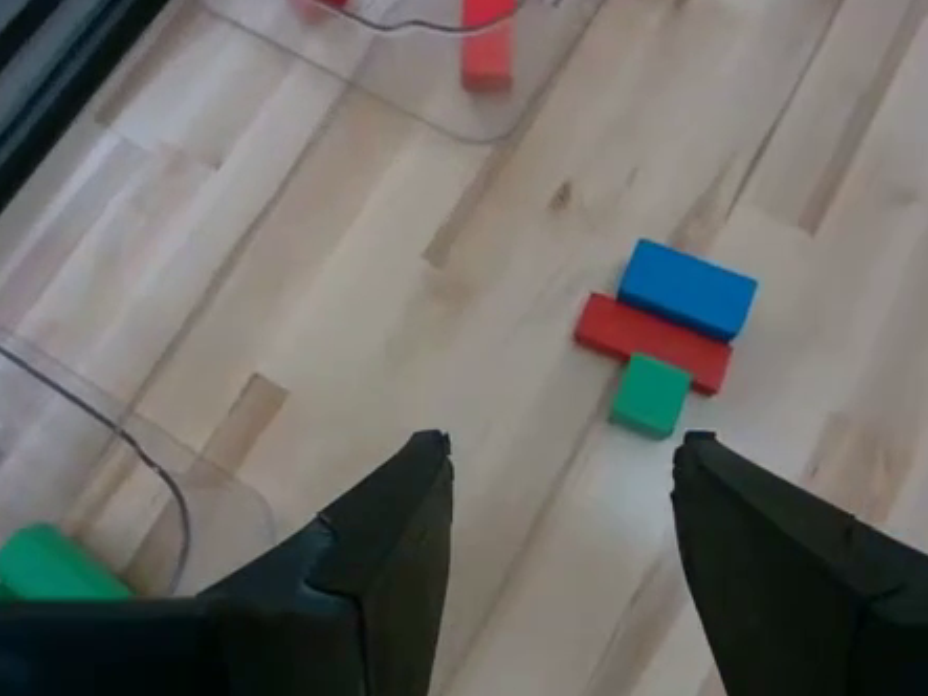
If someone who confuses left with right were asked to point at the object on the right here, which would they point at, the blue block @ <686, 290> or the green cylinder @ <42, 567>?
the green cylinder
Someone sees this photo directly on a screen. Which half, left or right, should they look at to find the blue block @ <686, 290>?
right
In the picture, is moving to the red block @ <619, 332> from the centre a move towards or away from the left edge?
away from
